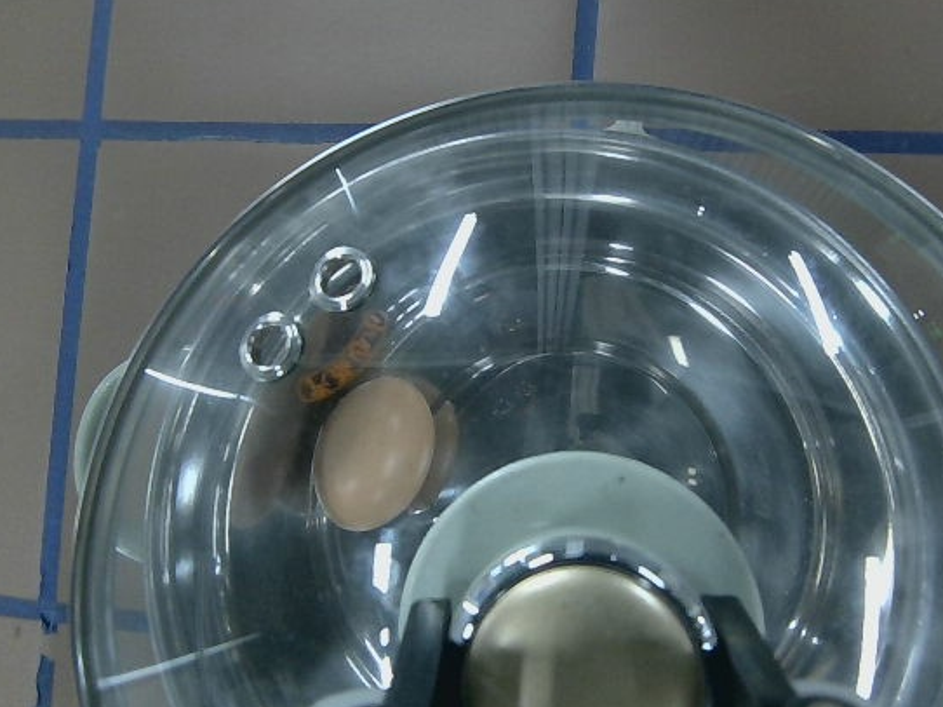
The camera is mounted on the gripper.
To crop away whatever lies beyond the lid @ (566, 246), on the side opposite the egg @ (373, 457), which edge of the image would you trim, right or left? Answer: right
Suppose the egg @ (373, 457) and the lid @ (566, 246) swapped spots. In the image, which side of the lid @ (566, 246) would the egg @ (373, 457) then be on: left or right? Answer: right
